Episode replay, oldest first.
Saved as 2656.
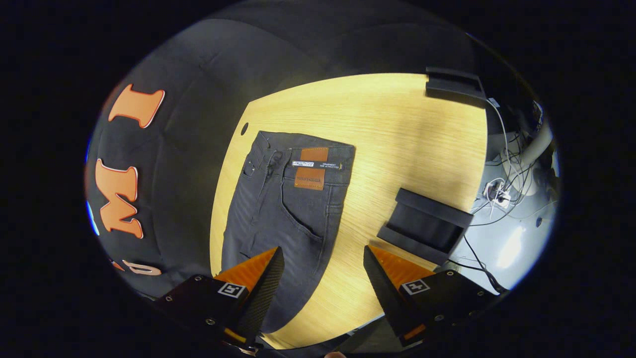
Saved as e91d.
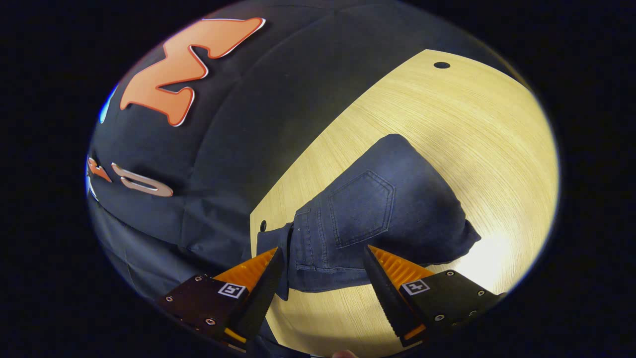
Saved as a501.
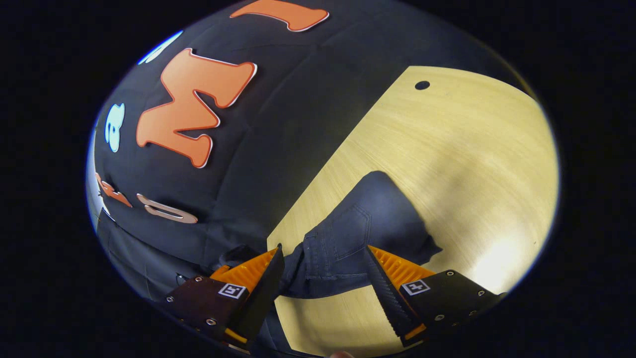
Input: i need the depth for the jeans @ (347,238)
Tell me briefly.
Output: The jeans @ (347,238) sit 12.7 inches from the camera.
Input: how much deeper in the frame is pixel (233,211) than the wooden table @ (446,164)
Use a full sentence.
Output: Pixel (233,211) sits deeper in the scene than the wooden table @ (446,164), by 12.0 inches.
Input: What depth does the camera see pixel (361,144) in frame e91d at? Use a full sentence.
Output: The camera sees pixel (361,144) in frame e91d at a depth of 13.1 inches.
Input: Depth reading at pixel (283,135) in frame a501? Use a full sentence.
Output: The distance from the camera to pixel (283,135) in frame a501 is 16.3 inches.
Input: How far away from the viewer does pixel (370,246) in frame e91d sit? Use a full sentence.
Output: Pixel (370,246) in frame e91d is at a depth of 5.4 inches.
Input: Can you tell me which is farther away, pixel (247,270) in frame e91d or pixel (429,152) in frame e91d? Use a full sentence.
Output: Comparing pixel (429,152) in frame e91d and pixel (247,270) in frame e91d, the more distant object is pixel (429,152) in frame e91d.
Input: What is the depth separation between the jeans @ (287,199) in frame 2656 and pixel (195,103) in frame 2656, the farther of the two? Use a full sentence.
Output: The difference in camera distance, pixel (195,103) in frame 2656 minus the jeans @ (287,199) in frame 2656, is 6.0 inches.
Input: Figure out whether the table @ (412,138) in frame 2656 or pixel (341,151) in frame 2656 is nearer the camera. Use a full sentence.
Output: Pixel (341,151) in frame 2656 and the table @ (412,138) in frame 2656 differ in depth, and the closer of them is the table @ (412,138) in frame 2656.
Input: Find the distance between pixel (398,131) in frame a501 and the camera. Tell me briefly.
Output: The depth of pixel (398,131) in frame a501 is 13.6 inches.
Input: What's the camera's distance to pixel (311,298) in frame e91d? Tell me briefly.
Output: Pixel (311,298) in frame e91d sits 11.0 inches from the camera.
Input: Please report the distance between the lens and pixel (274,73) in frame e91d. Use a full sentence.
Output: Along the camera's viewing axis, pixel (274,73) in frame e91d is 10.3 inches out.
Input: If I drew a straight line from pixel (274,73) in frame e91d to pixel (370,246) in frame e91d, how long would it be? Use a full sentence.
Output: The vector from pixel (274,73) in frame e91d to pixel (370,246) in frame e91d has a length of 15.4 inches.
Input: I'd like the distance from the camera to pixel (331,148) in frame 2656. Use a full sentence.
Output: The range from the camera to pixel (331,148) in frame 2656 is 8.5 inches.
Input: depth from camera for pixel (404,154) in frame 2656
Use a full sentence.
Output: Pixel (404,154) in frame 2656 lies at roughly 6.1 inches from the camera.
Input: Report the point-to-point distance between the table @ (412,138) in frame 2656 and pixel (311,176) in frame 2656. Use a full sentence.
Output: The actual distance between the table @ (412,138) in frame 2656 and pixel (311,176) in frame 2656 is close to 5.7 inches.
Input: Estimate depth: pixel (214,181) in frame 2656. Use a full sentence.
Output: Pixel (214,181) in frame 2656 has a depth from the camera of 24.1 inches.
